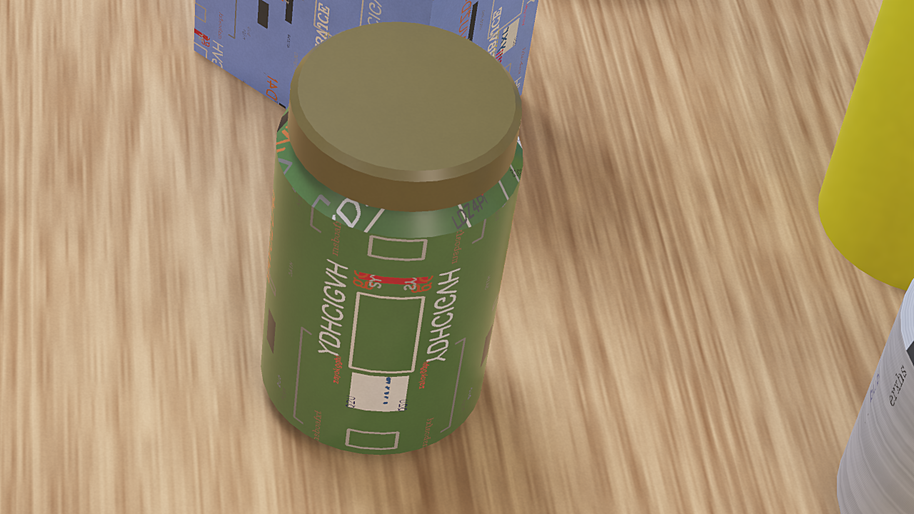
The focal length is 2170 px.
the jar near (388, 235) distance to camera:
56.4 cm
depth to the spot at pixel (323, 78):
57.3 cm
the spot at pixel (423, 407) camera range:
62.0 cm
distance from camera to the spot at pixel (402, 101):
57.1 cm
range to the spot at pixel (358, 147):
55.7 cm
distance camera to the spot at pixel (308, 30):
70.3 cm
distance from the jar near (388, 235) to the spot at pixel (30, 265):
15.9 cm
lens-to-spot at pixel (428, 153) distance:
55.8 cm
